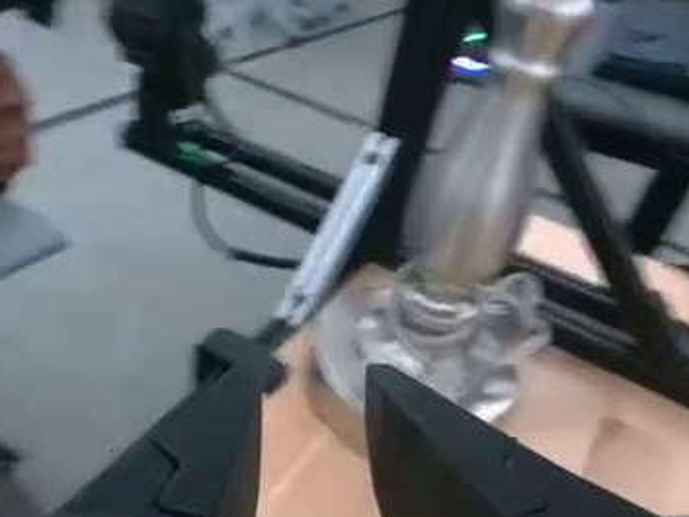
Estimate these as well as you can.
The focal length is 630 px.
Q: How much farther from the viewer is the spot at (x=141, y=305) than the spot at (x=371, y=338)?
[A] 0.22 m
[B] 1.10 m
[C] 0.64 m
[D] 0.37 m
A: B
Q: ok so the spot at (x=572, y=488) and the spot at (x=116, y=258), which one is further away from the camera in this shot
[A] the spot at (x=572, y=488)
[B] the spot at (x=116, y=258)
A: B
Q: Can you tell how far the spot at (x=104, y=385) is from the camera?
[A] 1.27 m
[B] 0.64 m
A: A
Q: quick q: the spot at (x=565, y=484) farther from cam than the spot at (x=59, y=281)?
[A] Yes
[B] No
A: B
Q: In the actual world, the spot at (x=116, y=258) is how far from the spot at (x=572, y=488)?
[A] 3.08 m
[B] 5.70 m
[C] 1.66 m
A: C
